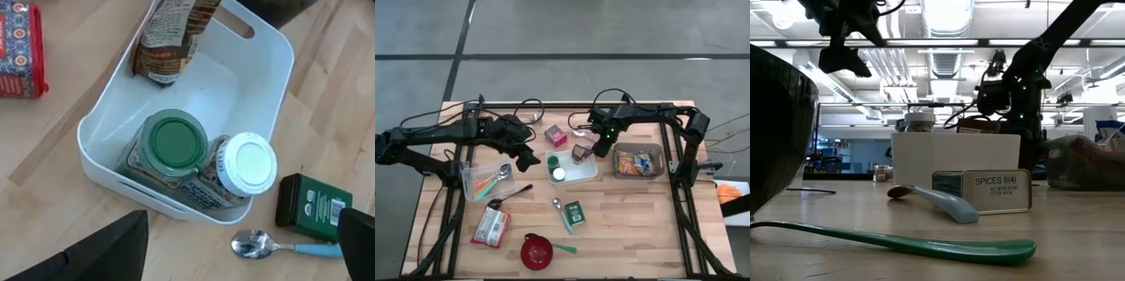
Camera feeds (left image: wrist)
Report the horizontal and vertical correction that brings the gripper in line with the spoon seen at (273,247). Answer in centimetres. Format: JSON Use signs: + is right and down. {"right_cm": 5.0, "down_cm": 14.0}
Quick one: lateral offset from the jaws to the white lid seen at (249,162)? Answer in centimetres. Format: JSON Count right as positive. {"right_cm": 1.4}
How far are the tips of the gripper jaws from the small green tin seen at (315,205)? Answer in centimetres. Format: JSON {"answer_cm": 26.5}
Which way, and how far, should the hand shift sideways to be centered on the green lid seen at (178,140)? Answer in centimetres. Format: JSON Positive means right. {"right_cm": -3.3}
